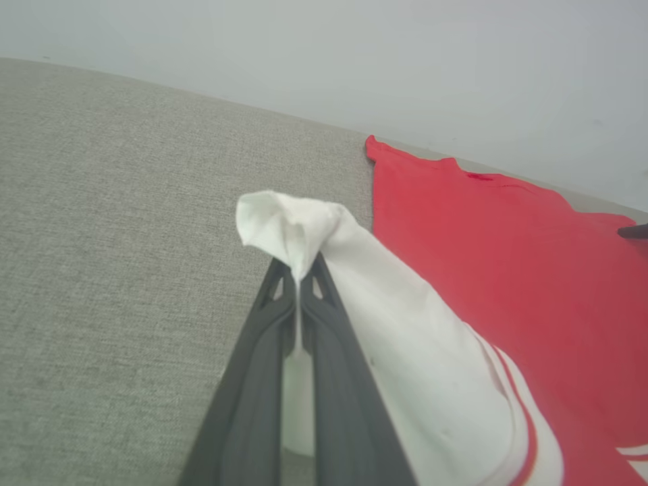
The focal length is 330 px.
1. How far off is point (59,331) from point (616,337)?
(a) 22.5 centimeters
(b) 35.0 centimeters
b
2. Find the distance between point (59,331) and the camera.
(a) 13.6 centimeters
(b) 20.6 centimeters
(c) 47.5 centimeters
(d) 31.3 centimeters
a
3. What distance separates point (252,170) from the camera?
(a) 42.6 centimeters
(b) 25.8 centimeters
b
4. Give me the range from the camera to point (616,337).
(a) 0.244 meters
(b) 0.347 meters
a
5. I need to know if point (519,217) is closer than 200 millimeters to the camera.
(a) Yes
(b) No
b
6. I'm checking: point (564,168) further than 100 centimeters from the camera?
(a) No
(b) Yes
a
